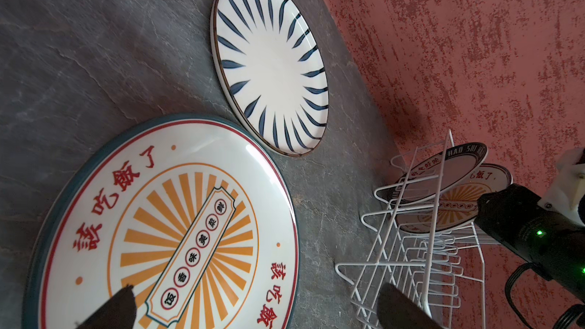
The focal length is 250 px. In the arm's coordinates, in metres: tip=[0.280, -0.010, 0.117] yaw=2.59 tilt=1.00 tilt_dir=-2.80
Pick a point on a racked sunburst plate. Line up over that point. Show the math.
Racked sunburst plate: at (171, 219)
Spot straight below the gripper: (152, 271)
Offset right in the image: about 0.010 m
Offset up in the image: about 0.032 m
Image right, in the arm's axes = (cos(yaw), sin(yaw)) = (cos(2.59), sin(2.59)) = (-0.852, 0.524)
Image up, in the arm's axes = (-sin(yaw), cos(yaw)) = (-0.524, -0.852)
Move = offset right * image right + offset up * image up = 0.010 * (-0.852, 0.524) + 0.032 * (-0.524, -0.852) = (-0.025, -0.022) m
Goal = tip + move = (0.280, -0.010) + (-0.025, -0.022) = (0.255, -0.032) m
Length of the move = sqrt((-0.025)^2 + (-0.022)^2) = 0.033 m
Lined up already (within 0.02 m)? 0.033 >= 0.02, so no
